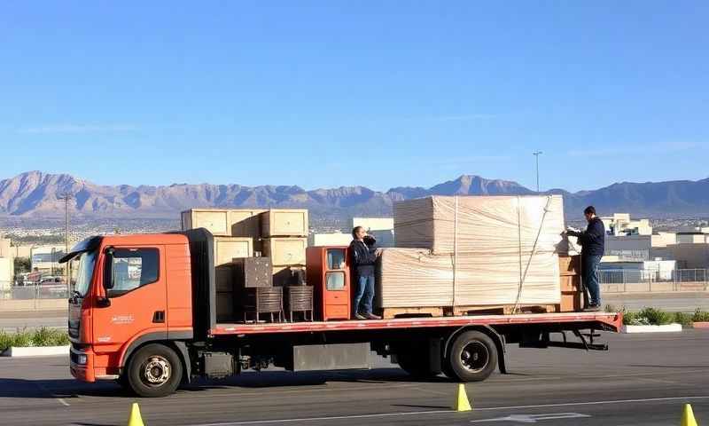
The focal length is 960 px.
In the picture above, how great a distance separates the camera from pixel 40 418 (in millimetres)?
13859

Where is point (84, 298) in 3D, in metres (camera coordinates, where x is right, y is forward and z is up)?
(-4.38, 15.51, -1.39)

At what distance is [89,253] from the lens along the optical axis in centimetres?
1593

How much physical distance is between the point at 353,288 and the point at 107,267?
4.18 metres

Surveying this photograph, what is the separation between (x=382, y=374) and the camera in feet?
64.0

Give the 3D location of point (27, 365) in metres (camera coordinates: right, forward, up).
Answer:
(-7.78, 22.78, -3.62)

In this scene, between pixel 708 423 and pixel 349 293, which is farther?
pixel 349 293

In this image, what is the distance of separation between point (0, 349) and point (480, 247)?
15.6 m

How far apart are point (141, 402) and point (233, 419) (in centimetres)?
246

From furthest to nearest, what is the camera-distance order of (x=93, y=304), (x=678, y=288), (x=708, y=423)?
(x=678, y=288)
(x=93, y=304)
(x=708, y=423)

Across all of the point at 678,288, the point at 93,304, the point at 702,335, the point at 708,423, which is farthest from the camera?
the point at 678,288

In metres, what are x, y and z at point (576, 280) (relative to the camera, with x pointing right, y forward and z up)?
(4.19, 18.03, -1.26)

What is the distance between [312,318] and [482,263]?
10.8 feet

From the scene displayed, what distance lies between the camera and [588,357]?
75.5 ft

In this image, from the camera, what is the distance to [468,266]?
56.3ft

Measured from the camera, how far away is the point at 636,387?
16.7 metres

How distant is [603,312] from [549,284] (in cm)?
117

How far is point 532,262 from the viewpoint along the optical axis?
17.5m

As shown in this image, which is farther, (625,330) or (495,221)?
(625,330)

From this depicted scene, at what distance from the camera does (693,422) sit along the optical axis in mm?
10461

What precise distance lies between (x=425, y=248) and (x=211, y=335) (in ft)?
13.7

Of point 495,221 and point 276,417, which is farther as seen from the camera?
point 495,221

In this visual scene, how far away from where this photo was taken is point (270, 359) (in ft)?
54.5
